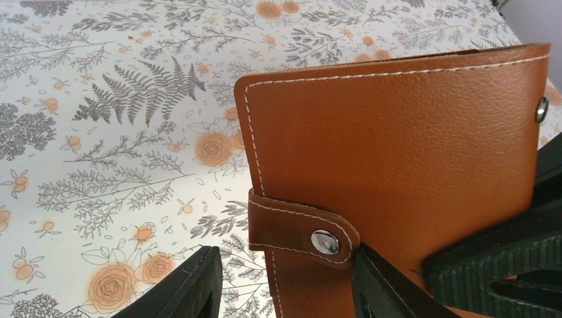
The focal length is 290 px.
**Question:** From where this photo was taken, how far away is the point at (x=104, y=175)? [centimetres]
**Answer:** ~30.9 cm

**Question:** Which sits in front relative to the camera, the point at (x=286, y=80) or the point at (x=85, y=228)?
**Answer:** The point at (x=286, y=80)

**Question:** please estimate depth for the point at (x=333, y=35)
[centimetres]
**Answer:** ~47.1 cm

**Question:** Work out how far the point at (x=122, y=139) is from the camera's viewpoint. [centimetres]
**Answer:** ~32.9 cm

